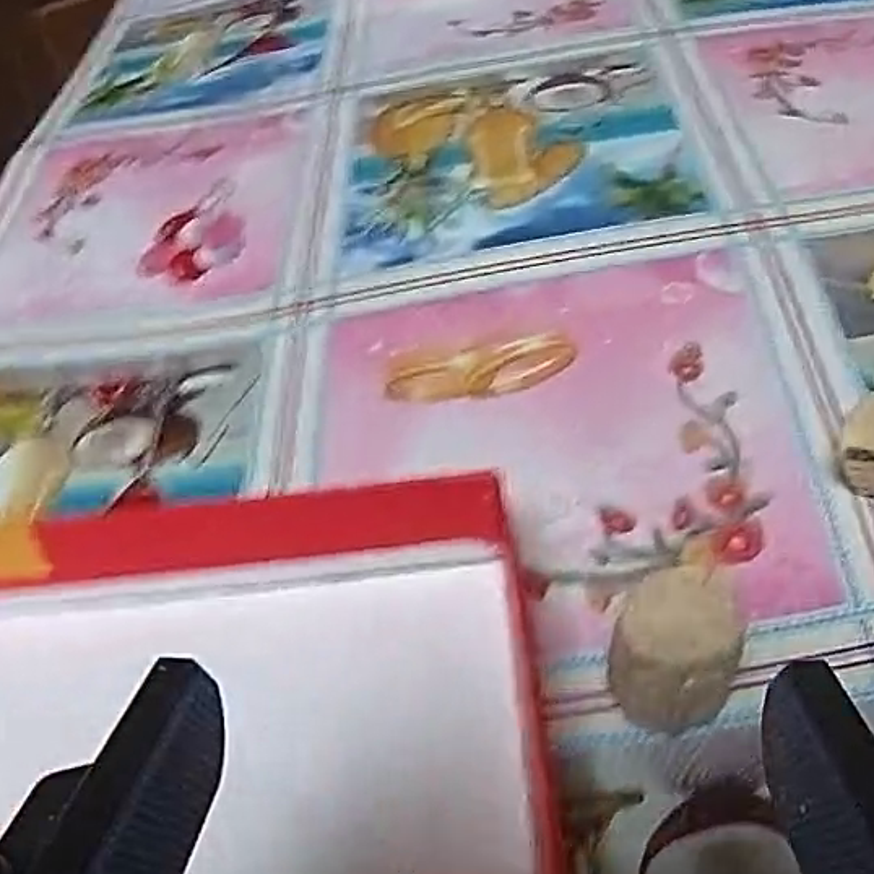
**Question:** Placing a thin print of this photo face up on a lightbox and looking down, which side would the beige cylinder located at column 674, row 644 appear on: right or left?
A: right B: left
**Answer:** A

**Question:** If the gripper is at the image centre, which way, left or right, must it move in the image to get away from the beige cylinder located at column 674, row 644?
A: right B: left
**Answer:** B

